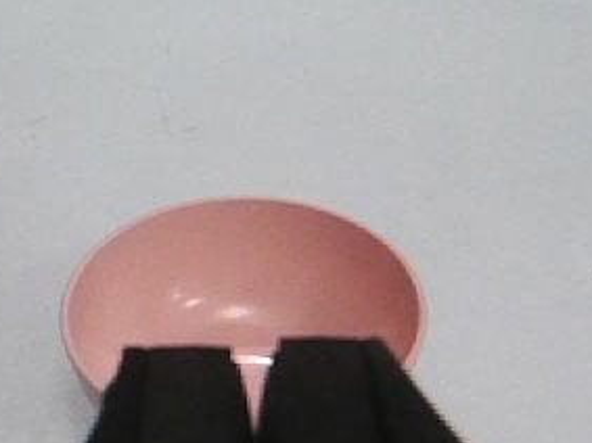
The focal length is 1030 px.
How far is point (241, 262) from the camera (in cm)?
43.7
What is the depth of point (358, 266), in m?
0.418
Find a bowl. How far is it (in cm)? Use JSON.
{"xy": [216, 272], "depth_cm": 43.6}
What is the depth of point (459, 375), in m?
0.428
